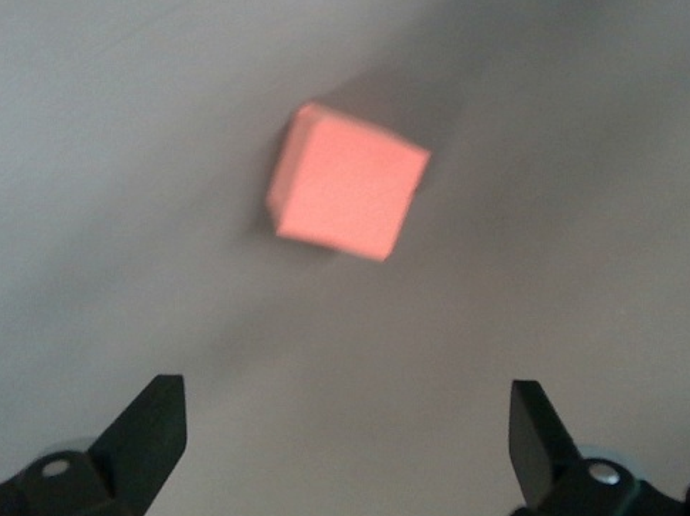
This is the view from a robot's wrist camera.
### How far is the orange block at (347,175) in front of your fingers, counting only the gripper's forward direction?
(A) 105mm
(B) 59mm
(A)

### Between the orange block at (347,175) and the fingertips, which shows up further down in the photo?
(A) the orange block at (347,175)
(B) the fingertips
(B)

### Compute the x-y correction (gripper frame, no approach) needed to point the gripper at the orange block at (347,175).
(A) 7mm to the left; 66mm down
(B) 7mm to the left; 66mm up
(B)

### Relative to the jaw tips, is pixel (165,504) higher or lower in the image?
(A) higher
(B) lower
(B)

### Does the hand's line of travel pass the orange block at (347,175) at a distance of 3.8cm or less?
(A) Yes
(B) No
(B)

